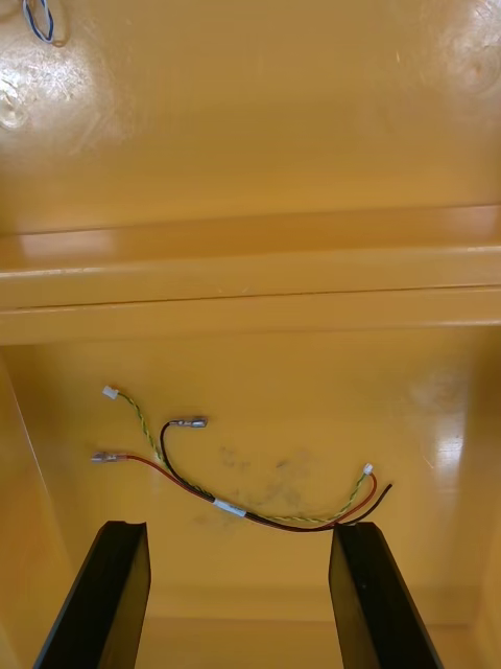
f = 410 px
The surface at x=94, y=123 sits 18.8 centimeters from the camera.
Measured point to point, the surface at x=94, y=123 and the surface at x=370, y=110 are 12.5 centimeters apart.
Taking depth into account, the surface at x=208, y=292 and the surface at x=457, y=394 are 16.6 centimeters apart.
The distance between the camera and the surface at x=370, y=110 comes out to 18.0 centimeters.
The distance from the camera to the surface at x=193, y=645 is 30.9 centimeters.
From where the picture was taken, the surface at x=457, y=394 is about 23.3 centimeters away.
The z-distance from the camera to the surface at x=326, y=382 is 23.4 centimeters.
In camera coordinates, the surface at x=208, y=292 has a depth of 15.1 centimeters.
